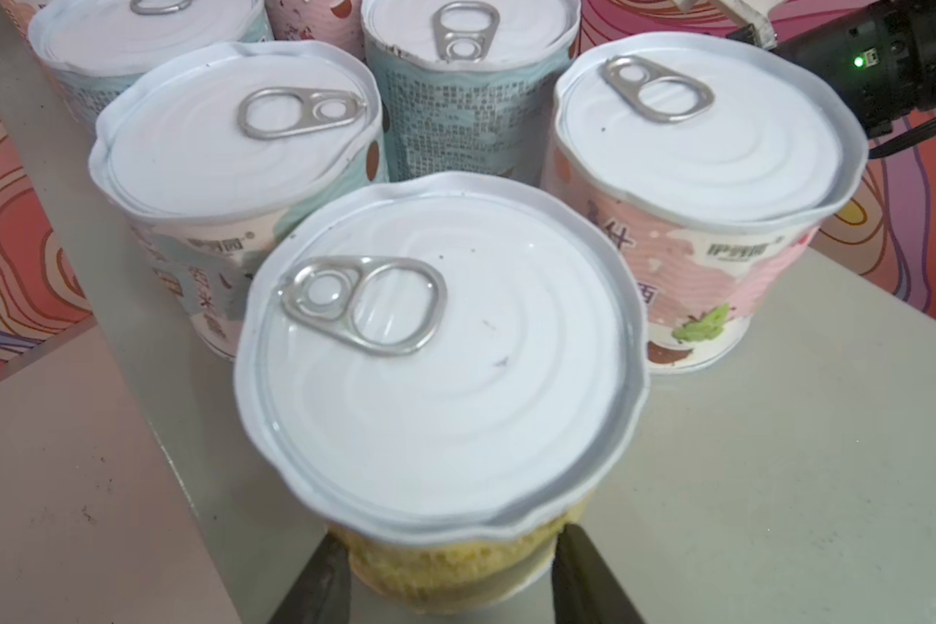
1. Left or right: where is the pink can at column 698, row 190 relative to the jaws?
Right.
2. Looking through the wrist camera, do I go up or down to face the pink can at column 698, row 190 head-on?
Up.
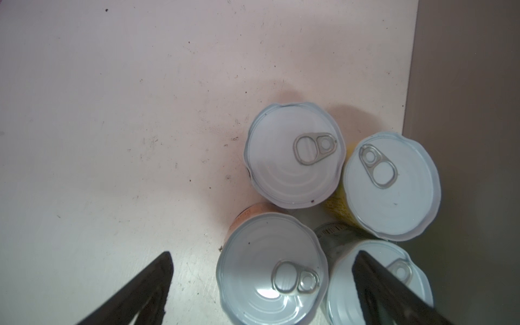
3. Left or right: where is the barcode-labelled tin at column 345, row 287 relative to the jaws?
Right.
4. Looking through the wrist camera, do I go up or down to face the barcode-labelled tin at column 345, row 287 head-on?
Down.
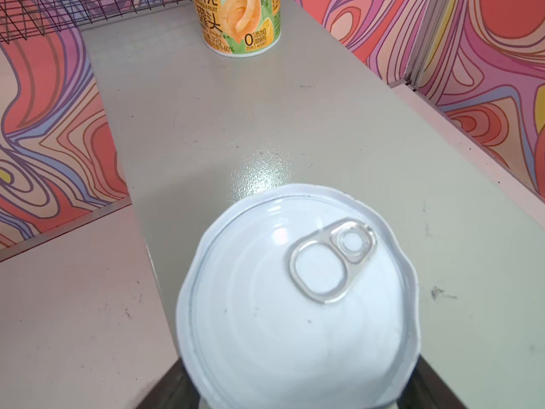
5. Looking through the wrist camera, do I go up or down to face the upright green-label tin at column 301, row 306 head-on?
Up.
